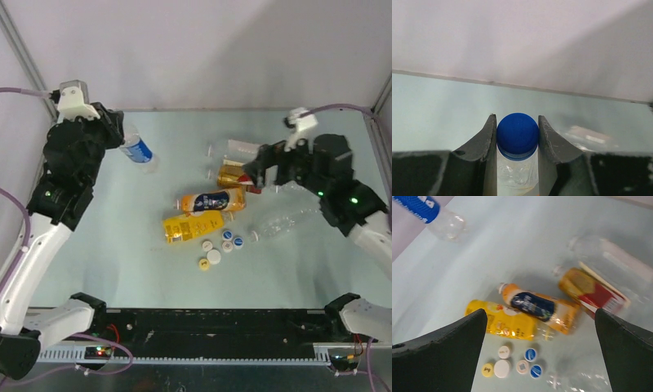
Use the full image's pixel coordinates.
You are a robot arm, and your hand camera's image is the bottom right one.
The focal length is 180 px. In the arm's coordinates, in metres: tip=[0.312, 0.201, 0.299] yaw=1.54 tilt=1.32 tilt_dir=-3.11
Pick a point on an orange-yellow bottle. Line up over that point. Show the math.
Orange-yellow bottle: at (501, 324)
Going straight down, the gripper lands at: (570, 351)
Error right in the image ≈ -0.145 m
Error up in the image ≈ 0.058 m
Image right, in the arm's axes = (cos(yaw), sin(yaw)) = (cos(1.54), sin(1.54)) = (0.031, 1.000)
Image up, in the arm's axes = (-sin(yaw), cos(yaw)) = (-1.000, 0.031)
Move = error right * image right + error up * image up = -0.145 * (0.031, 1.000) + 0.058 * (-1.000, 0.031) = (-0.062, -0.143) m
Target = tip + move = (0.312, 0.201) + (-0.062, -0.143) = (0.250, 0.058) m
Length of the move = sqrt((-0.062)^2 + (-0.143)^2) = 0.156 m
Lined up before moving (within 0.02 m)? 0.156 >= 0.02, so no
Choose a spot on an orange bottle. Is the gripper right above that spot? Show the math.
Orange bottle: at (539, 307)
Going straight down, the gripper lands at: (570, 351)
Error right in the image ≈ -0.055 m
Error up in the image ≈ 0.088 m
Image right, in the arm's axes = (cos(yaw), sin(yaw)) = (cos(1.54), sin(1.54)) = (0.031, 1.000)
Image up, in the arm's axes = (-sin(yaw), cos(yaw)) = (-1.000, 0.031)
Move = error right * image right + error up * image up = -0.055 * (0.031, 1.000) + 0.088 * (-1.000, 0.031) = (-0.090, -0.052) m
Target = tip + move = (0.312, 0.201) + (-0.090, -0.052) = (0.222, 0.149) m
Length of the move = sqrt((-0.090)^2 + (-0.052)^2) = 0.104 m
Lined up (within 0.02 m)? 0.104 >= 0.02, so no
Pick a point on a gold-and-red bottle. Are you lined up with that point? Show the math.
Gold-and-red bottle: at (590, 292)
Going straight down, the gripper lands at: (570, 351)
Error right in the image ≈ 0.057 m
Error up in the image ≈ 0.109 m
Image right, in the arm's axes = (cos(yaw), sin(yaw)) = (cos(1.54), sin(1.54)) = (0.031, 1.000)
Image up, in the arm's axes = (-sin(yaw), cos(yaw)) = (-1.000, 0.031)
Move = error right * image right + error up * image up = 0.057 * (0.031, 1.000) + 0.109 * (-1.000, 0.031) = (-0.107, 0.060) m
Target = tip + move = (0.312, 0.201) + (-0.107, 0.060) = (0.205, 0.261) m
Length of the move = sqrt((-0.107)^2 + 0.060^2) = 0.123 m
Lined up (within 0.02 m)? 0.123 >= 0.02, so no
